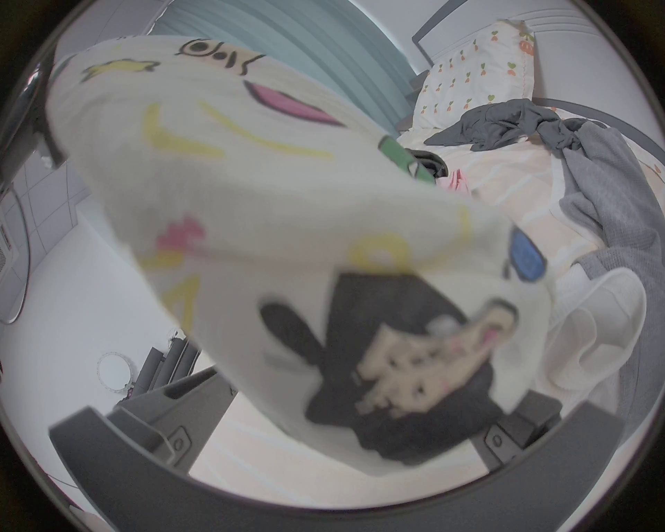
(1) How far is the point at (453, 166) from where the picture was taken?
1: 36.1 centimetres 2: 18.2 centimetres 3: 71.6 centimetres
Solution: 1
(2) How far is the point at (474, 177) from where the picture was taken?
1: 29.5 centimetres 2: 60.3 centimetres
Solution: 1
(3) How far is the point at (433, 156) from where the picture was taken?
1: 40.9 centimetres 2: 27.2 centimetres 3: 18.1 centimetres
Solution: 2
